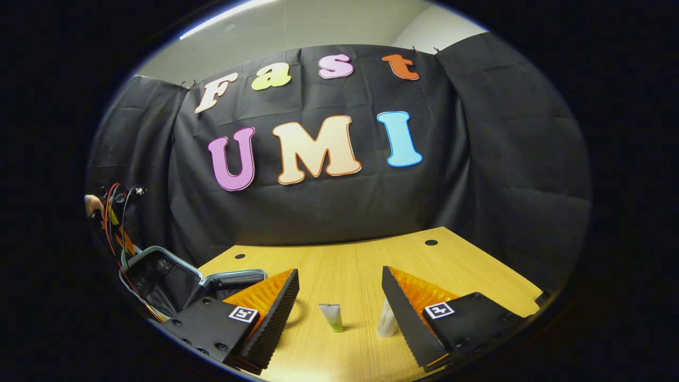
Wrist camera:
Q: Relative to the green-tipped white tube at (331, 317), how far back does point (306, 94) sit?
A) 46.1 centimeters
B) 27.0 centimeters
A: A
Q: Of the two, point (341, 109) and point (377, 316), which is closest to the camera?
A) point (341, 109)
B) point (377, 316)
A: B
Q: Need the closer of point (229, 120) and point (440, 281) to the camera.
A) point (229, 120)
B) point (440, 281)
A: B
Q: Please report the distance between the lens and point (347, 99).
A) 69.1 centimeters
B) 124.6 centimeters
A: A
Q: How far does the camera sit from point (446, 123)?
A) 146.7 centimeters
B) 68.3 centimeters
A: B
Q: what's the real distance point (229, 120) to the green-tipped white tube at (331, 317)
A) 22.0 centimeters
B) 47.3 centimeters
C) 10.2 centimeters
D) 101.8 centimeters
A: D
